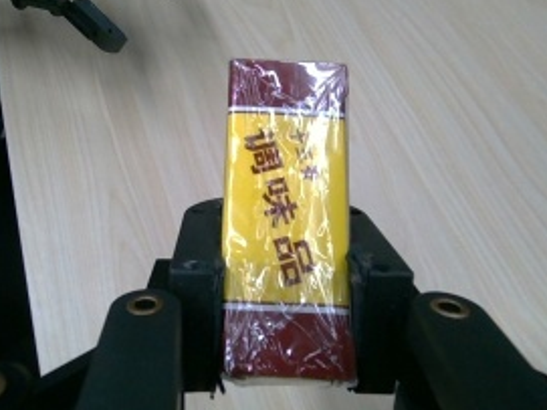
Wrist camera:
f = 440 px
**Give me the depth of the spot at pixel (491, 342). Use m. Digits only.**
0.065

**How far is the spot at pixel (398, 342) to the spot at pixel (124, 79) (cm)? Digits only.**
34.2

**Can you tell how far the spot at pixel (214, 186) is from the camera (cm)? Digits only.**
32.1

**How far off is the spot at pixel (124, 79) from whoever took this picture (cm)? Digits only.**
35.8

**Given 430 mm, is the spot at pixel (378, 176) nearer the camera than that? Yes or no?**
Yes

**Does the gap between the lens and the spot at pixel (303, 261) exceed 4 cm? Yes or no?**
Yes

